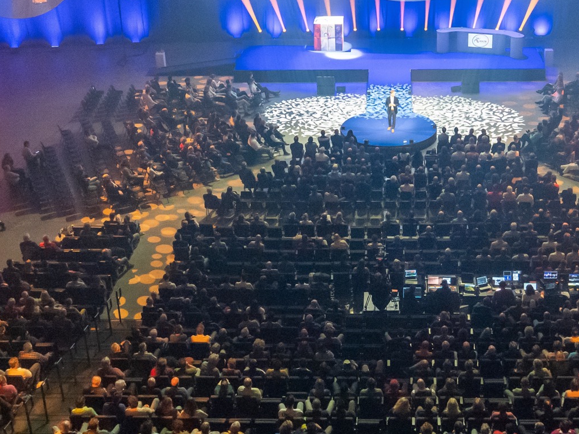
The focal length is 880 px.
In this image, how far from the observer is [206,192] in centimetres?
1913

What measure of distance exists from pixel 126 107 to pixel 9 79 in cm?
537

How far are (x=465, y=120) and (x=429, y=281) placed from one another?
31.9ft

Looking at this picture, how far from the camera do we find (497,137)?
21411mm

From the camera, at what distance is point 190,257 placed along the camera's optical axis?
596 inches

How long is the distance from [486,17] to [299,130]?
10.5 metres

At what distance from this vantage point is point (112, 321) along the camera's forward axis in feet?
48.6

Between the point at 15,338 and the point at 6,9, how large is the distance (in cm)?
1972

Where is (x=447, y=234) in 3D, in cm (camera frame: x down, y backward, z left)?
(30, -1523, -277)

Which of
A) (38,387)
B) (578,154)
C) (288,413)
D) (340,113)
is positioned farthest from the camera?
(340,113)

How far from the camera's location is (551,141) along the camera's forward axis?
65.0ft

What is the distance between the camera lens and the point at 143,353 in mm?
12001

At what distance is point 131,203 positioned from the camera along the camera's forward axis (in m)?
18.9

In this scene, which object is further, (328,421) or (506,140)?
(506,140)

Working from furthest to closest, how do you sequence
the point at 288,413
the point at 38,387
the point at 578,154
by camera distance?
1. the point at 578,154
2. the point at 38,387
3. the point at 288,413

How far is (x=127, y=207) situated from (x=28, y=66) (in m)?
12.0

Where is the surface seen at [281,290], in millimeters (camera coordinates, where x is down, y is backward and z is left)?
(1125, -13696, 104)

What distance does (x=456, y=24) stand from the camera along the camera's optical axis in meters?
29.4

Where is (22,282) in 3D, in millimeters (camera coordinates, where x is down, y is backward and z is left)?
(1008, -14265, 4109)

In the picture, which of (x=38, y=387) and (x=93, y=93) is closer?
(x=38, y=387)

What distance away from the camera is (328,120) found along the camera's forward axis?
2304cm

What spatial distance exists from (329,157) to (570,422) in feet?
31.2

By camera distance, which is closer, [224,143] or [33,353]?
[33,353]
